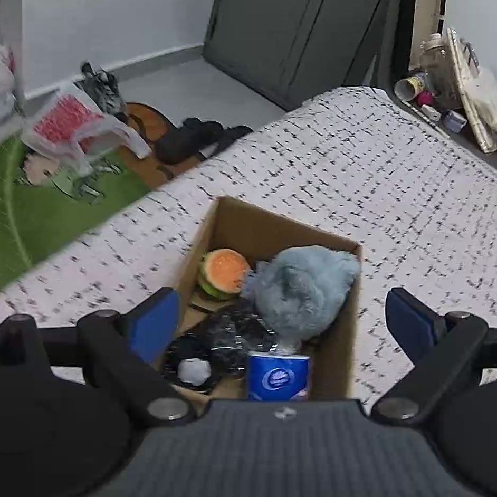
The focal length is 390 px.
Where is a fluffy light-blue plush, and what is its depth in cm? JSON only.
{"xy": [297, 292], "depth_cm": 32.7}
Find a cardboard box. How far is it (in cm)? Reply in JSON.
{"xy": [236, 225], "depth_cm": 39.3}
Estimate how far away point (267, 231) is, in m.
0.391
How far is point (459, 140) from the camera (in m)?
0.910
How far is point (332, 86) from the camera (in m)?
1.462
